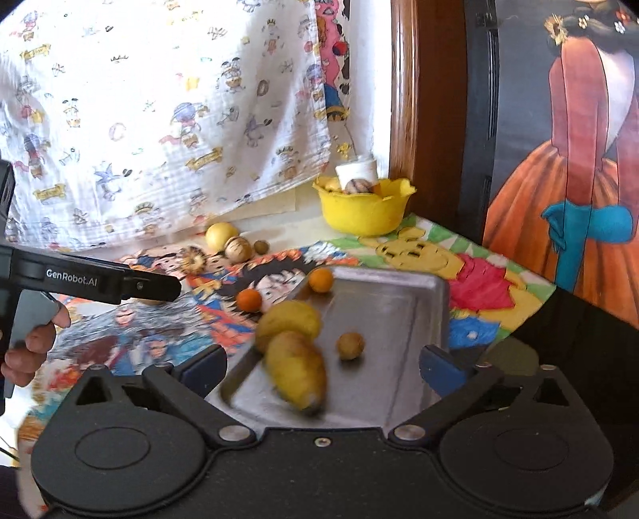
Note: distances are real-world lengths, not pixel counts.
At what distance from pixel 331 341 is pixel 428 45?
68.9 cm

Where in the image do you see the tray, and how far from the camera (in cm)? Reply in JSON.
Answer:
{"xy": [399, 296], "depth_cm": 40.4}

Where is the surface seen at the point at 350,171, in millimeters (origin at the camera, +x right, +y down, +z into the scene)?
(53, -200, 552)

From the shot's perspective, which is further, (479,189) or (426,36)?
(479,189)

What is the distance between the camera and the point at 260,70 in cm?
47.3

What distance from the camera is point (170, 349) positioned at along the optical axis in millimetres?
304

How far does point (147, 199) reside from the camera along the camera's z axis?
1.496ft

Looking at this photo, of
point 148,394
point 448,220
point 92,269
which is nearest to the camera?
point 148,394

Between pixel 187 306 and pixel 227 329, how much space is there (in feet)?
0.269

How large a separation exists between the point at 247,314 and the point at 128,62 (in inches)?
19.22

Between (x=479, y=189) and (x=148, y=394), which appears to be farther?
(x=479, y=189)

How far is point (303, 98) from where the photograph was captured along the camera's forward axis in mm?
551

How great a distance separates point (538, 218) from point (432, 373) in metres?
0.728

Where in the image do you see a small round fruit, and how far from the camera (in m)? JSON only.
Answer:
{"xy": [350, 345], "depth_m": 0.301}

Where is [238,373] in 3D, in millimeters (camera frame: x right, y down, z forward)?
(-84, 97, 279)

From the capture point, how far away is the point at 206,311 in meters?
0.377

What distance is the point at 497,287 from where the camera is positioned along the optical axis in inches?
16.97

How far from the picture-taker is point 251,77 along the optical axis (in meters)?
0.462

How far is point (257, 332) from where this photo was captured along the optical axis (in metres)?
0.299
